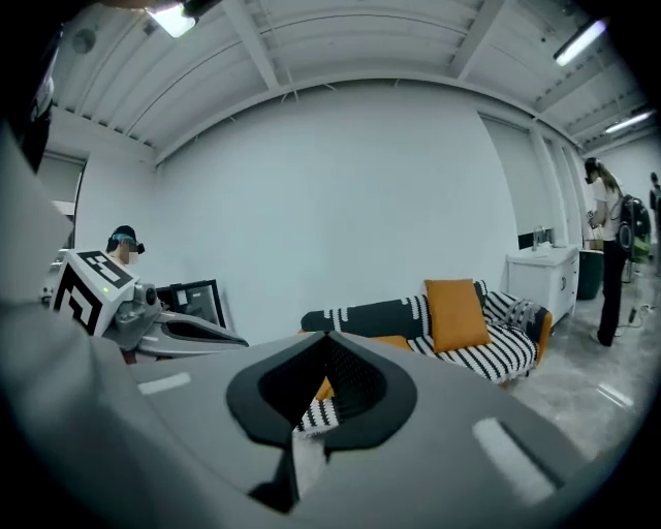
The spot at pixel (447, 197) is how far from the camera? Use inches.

38.2 inches.

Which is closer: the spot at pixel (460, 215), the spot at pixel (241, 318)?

The spot at pixel (460, 215).

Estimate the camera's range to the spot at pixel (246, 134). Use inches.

44.2 inches.

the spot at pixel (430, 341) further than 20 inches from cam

Yes.

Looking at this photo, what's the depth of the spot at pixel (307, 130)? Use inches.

41.9 inches.

